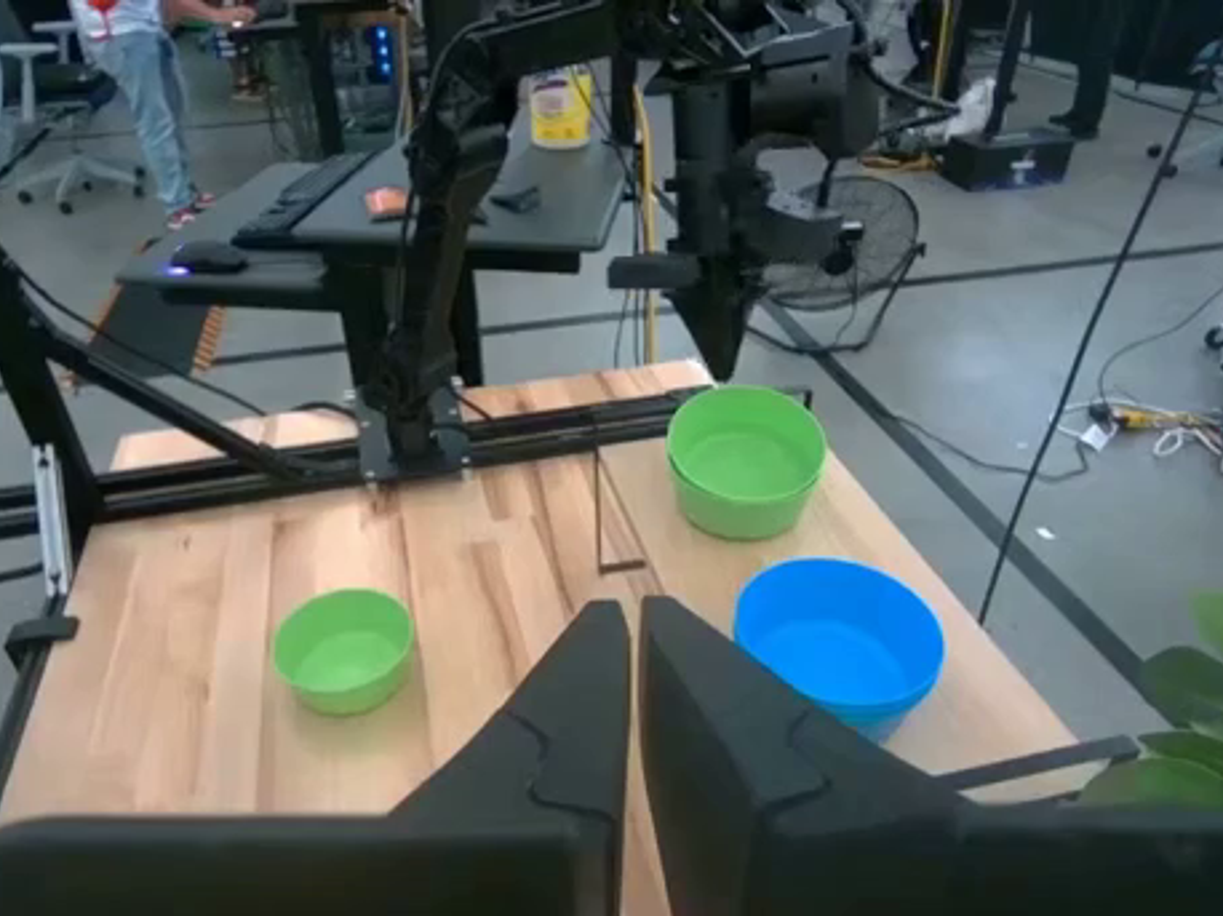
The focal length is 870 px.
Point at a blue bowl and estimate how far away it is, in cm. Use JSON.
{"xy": [839, 628], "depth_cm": 55.7}
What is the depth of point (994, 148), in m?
3.997
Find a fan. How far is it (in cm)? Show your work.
Pixel: (893, 239)
Opposite edges: (823, 311), (875, 176)
Apparent size = sqrt((875 - 823)**2 + (311 - 176)**2) = 145 px
Real size ~ 46.5 cm
Depth = focal length * real size / apparent size = 870 * 46.5 / 145 = 279.0 cm
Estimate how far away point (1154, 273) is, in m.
3.307
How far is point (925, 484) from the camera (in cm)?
229.2
